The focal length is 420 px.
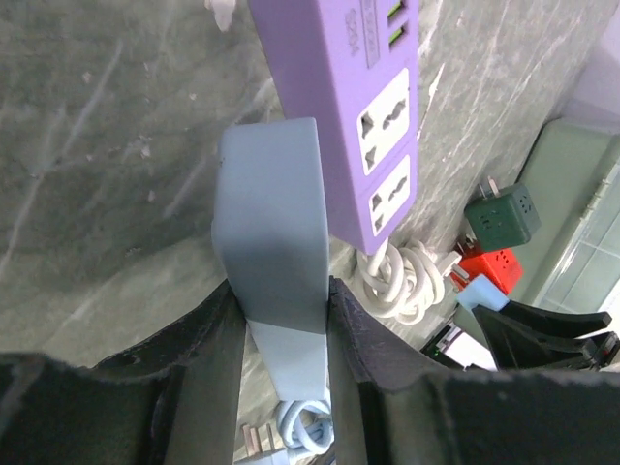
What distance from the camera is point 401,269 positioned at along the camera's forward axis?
0.866 ft

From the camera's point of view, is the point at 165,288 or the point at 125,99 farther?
the point at 165,288

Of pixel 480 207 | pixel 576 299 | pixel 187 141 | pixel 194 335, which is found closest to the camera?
pixel 194 335

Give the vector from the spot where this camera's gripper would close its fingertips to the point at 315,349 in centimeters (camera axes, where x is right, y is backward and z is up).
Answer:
(1.0, -1.0, -2.6)

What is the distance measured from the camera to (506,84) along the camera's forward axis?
0.39 m

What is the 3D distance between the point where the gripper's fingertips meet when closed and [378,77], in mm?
81

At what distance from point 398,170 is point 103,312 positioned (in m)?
0.14

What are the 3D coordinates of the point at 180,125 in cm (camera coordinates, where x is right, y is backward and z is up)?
(-4.1, -13.2, 3.4)

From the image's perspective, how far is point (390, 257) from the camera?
268 mm

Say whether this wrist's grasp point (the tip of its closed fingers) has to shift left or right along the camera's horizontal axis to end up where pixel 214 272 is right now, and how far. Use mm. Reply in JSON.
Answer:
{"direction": "left", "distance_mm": 34}

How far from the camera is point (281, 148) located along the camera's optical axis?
9.6 cm

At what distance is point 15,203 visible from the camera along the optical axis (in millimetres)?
104

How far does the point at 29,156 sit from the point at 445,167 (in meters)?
0.32

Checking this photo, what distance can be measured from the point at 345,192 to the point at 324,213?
9.4 centimetres

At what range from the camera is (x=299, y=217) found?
3.55 inches

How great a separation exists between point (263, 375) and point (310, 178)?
20.4 cm

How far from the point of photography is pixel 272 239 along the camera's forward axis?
0.295 feet

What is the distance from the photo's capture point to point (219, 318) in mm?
102

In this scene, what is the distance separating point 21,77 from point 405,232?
0.30m

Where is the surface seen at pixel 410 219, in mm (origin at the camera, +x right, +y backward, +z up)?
(84, -350, 11)

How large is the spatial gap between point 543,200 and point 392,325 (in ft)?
1.14

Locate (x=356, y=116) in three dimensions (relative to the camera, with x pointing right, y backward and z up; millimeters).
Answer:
(17, -153, 42)

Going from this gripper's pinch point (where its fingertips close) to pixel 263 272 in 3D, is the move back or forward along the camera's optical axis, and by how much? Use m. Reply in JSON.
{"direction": "back", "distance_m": 0.048}

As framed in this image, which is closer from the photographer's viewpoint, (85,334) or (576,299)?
(85,334)

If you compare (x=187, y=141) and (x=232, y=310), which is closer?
(x=232, y=310)

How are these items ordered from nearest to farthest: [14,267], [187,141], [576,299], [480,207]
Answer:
[14,267] < [187,141] < [480,207] < [576,299]

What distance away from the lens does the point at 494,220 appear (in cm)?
45.7
